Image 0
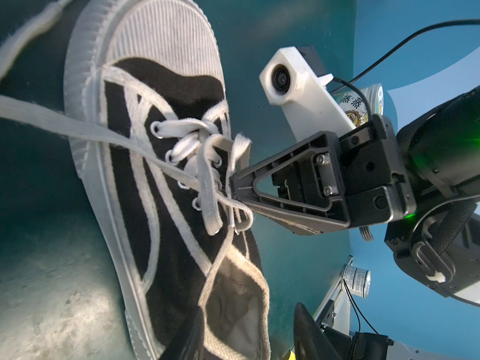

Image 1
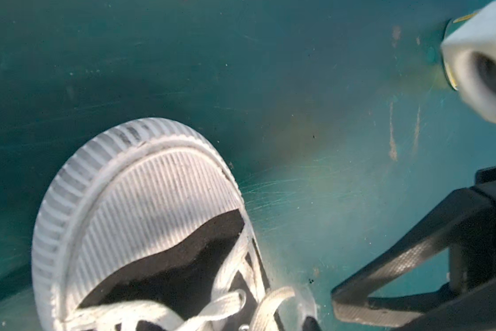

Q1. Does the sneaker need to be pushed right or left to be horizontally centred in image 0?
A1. right

